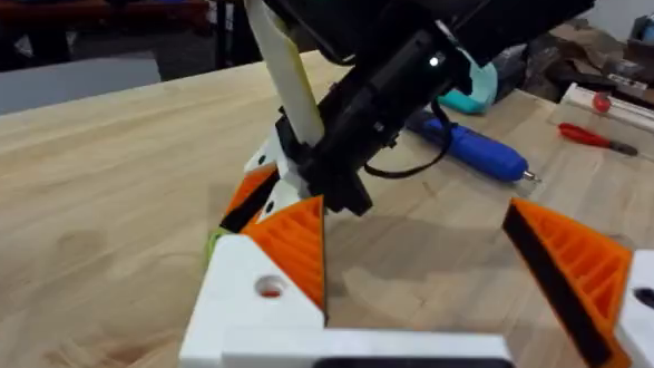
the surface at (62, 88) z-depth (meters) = 1.058
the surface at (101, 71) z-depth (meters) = 1.188
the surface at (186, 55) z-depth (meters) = 2.547
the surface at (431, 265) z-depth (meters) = 0.409
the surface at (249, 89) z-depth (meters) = 0.690
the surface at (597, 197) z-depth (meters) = 0.576
